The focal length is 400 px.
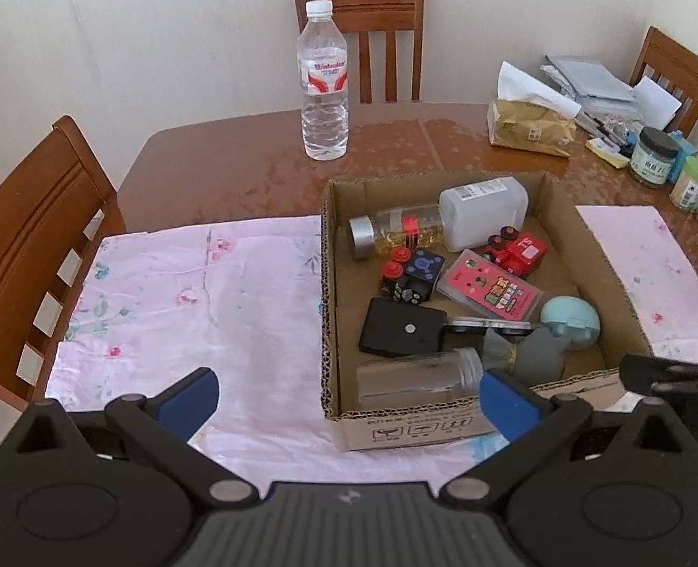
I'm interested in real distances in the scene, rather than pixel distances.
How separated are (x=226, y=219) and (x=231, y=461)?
0.294 metres

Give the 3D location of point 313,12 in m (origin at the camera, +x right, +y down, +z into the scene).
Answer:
(-0.042, -0.321, 0.400)

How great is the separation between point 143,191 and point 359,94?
890 mm

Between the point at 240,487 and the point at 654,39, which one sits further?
the point at 654,39

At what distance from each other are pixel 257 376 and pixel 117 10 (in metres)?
1.302

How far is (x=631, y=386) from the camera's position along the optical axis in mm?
149

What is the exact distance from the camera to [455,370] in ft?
0.875

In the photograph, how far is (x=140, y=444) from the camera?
7.1 centimetres

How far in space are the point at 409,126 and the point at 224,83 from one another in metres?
0.883

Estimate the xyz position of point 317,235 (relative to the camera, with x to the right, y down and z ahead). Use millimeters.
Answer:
(-35, -52, 439)

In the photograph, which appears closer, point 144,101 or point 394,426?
point 394,426

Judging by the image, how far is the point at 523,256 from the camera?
357 millimetres

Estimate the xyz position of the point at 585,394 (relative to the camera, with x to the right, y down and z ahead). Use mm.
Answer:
(175, 83, 253)

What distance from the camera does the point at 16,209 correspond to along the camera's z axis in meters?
0.390

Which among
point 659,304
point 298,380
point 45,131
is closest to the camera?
point 298,380

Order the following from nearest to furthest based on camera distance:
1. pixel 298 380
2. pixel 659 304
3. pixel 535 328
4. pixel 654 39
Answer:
pixel 535 328 < pixel 298 380 < pixel 659 304 < pixel 654 39

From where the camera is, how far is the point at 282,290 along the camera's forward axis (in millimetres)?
395

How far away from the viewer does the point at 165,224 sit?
47.8 centimetres

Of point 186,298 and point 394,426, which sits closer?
point 394,426

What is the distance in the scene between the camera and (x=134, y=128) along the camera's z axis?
1.260 metres

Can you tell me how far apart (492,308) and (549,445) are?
27.7 centimetres

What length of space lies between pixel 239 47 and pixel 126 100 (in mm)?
463

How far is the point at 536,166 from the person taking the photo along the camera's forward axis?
527mm
